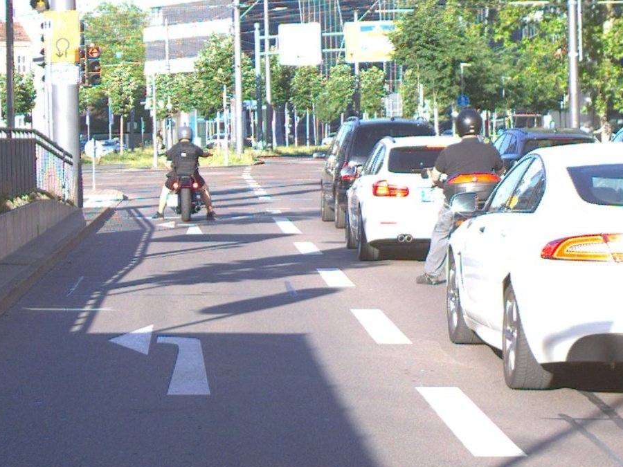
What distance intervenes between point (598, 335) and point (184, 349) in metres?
4.33

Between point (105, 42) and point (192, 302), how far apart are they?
18984 mm

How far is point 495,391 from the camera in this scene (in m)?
14.2

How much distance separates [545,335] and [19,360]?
4007 millimetres

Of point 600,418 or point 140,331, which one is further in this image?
point 140,331

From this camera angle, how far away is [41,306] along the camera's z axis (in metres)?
20.5

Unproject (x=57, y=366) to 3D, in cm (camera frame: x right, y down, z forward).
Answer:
(-166, 86, 1551)

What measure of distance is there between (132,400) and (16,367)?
2.05 m

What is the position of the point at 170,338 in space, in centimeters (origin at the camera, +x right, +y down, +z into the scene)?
(-105, 77, 1758)

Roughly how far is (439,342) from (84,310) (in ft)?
12.8

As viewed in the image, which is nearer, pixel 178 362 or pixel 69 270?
pixel 178 362

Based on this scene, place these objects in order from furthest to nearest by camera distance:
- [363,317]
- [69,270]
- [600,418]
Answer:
1. [69,270]
2. [363,317]
3. [600,418]

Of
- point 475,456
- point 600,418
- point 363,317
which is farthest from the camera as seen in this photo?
point 363,317

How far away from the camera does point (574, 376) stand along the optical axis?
13.7 meters

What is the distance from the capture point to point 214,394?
13.9 m

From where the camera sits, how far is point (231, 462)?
11034mm

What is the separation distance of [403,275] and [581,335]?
12116mm

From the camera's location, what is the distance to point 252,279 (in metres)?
24.5

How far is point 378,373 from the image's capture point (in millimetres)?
15061

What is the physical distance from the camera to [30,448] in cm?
1142

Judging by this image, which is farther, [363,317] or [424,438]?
[363,317]

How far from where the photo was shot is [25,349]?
16.5m

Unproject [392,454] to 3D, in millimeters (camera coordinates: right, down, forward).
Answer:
(383, 1044, 11357)
